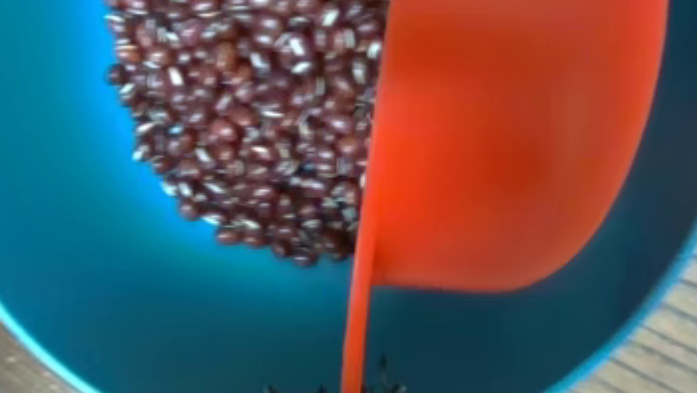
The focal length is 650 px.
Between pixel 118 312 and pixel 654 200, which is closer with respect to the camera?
pixel 654 200

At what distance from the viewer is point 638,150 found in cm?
12.9

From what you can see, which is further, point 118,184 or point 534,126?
point 118,184

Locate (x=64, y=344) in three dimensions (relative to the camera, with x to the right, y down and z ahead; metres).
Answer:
(-0.063, 0.033, 0.143)

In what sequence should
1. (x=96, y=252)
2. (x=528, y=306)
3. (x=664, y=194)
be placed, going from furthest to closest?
(x=96, y=252), (x=528, y=306), (x=664, y=194)

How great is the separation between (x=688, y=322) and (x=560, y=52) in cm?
12.7

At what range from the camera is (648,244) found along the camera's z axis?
118 millimetres

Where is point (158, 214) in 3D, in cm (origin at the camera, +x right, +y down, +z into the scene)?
(-5.4, 0.5, 18.4)

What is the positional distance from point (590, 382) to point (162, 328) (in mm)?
146

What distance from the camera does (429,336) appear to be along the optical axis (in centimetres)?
15.2

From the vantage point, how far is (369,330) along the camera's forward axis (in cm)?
16.5

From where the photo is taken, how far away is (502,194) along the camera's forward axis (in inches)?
5.41

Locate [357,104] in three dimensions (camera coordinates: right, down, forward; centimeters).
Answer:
(0.2, -2.3, 16.2)

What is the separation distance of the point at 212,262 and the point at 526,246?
0.293 ft

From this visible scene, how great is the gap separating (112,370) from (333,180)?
71 mm

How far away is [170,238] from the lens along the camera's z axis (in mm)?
183

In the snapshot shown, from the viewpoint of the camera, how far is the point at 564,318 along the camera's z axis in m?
0.13

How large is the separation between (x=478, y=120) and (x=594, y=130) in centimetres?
2.3

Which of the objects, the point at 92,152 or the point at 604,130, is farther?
the point at 92,152

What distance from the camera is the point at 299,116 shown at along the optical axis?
0.547ft

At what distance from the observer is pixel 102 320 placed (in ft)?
0.50

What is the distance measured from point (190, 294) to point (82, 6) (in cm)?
8.2

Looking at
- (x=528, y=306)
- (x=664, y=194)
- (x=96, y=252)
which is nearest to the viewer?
(x=664, y=194)
